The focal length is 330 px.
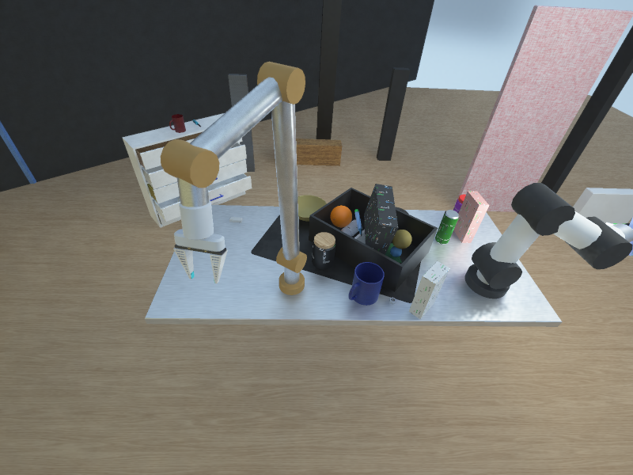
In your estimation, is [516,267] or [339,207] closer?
[516,267]

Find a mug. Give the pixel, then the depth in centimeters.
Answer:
[364, 289], 99.0 centimeters

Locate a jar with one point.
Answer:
(324, 250)

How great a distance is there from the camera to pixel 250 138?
2800mm

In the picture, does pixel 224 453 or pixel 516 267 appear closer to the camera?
pixel 516 267

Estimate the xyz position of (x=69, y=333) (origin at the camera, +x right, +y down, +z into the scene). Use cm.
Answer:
(-129.1, 50.2, 170.0)

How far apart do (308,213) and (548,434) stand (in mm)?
1443

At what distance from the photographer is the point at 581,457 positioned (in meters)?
1.382

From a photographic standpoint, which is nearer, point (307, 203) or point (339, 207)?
point (339, 207)

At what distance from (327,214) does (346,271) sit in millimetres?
250

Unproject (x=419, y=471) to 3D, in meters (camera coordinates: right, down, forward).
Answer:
(0.418, 0.946, 1.317)

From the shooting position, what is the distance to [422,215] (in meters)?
1.414

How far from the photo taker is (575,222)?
2.935 feet

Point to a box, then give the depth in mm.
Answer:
(380, 218), 1040 mm

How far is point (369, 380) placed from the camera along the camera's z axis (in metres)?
1.589

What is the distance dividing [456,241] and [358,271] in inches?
19.55

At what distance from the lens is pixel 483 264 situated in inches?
41.65

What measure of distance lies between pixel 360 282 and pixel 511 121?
1.941 meters

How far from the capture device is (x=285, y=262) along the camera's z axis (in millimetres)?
976

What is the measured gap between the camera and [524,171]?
2.466 m
